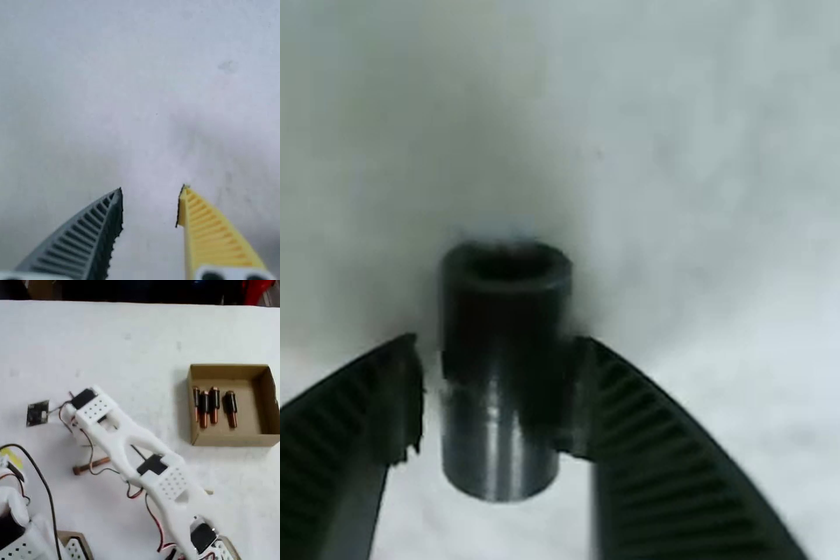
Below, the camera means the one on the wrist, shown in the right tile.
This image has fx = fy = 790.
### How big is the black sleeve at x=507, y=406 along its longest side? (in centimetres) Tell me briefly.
The longest side of the black sleeve at x=507, y=406 is approximately 3.7 cm.

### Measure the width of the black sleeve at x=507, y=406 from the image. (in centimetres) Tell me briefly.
In reality, the black sleeve at x=507, y=406 is 1.6 cm wide.

